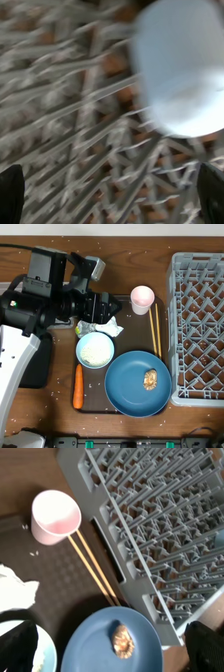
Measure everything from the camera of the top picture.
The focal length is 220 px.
Which direction, left or right, aligns the end effector with the light-blue cup at (188, 63)? right
Would the light-blue cup at (188, 63) remain out ahead of the end effector after it moves 20 millimetres forward? (Y/N) Y
